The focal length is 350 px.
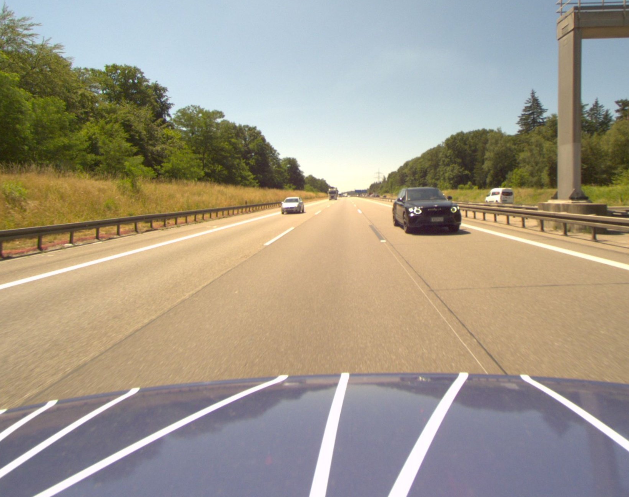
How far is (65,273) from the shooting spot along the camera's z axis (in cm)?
926

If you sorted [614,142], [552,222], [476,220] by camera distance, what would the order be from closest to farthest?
[552,222], [476,220], [614,142]

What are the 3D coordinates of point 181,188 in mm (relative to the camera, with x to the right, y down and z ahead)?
(-11420, -5370, 31169)

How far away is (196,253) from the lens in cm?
1139

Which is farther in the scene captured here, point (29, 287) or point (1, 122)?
point (1, 122)

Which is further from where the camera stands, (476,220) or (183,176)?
(183,176)

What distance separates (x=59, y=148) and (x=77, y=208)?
13779mm

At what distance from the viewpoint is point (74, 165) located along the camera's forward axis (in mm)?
30176

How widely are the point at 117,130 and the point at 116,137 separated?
5119mm

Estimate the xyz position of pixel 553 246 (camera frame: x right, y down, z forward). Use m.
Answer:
(6.76, -0.07, 9.36)

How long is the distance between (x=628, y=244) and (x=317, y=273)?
8.84 meters

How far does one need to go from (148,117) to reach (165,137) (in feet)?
16.5

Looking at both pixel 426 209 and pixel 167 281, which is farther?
pixel 426 209

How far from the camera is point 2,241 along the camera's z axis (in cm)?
1108

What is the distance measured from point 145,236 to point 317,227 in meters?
8.03

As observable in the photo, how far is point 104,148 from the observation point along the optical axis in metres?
34.5

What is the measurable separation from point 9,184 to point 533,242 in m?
20.6

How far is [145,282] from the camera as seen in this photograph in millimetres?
7672

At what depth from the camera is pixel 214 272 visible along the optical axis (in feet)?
27.1

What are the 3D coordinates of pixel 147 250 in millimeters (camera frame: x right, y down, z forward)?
(-5472, -17, 12327)

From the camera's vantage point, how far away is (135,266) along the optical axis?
9.63 meters

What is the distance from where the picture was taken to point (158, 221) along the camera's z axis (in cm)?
2230

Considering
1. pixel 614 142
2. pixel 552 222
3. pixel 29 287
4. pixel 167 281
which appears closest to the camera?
pixel 167 281
